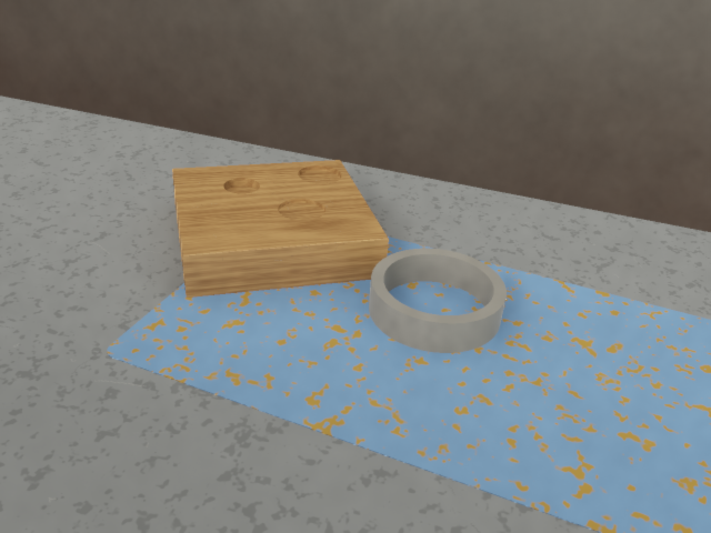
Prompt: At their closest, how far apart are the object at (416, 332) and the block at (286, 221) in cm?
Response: 0.5 cm

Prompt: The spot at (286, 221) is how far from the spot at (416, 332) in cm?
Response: 13.7 cm

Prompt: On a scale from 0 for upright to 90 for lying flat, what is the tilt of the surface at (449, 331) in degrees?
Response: 0 degrees

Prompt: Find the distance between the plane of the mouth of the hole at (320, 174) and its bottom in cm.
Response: 0.5 cm

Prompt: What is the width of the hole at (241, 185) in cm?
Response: 2.9 cm

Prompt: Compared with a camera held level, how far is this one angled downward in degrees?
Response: 32 degrees

